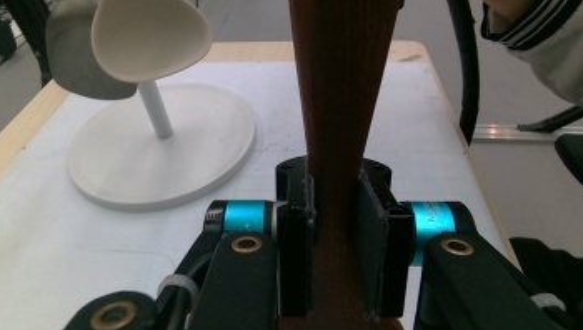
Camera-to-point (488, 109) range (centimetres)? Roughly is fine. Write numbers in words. One hundred fifty centimetres.
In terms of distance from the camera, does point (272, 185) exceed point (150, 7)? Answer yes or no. Yes.
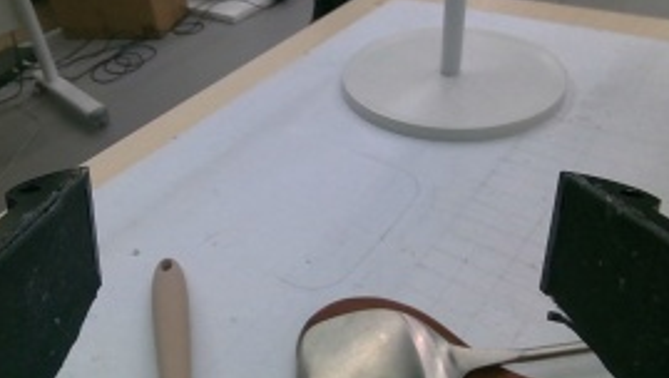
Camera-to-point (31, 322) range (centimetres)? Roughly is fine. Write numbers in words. Seven centimetres.
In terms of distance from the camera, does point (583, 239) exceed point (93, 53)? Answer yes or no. No.
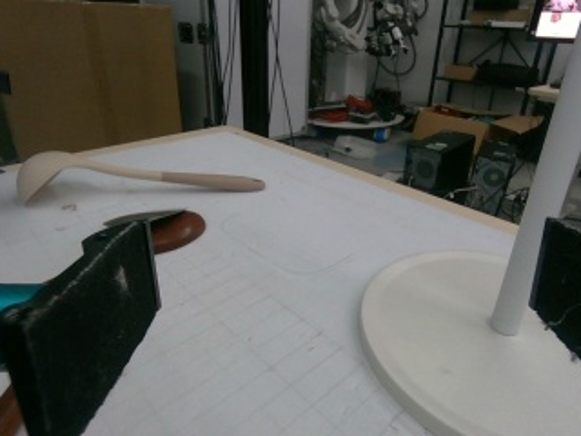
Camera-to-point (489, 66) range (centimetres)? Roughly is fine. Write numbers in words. Two hundred sixty-seven centimetres.
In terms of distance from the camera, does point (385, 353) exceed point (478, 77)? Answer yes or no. No.
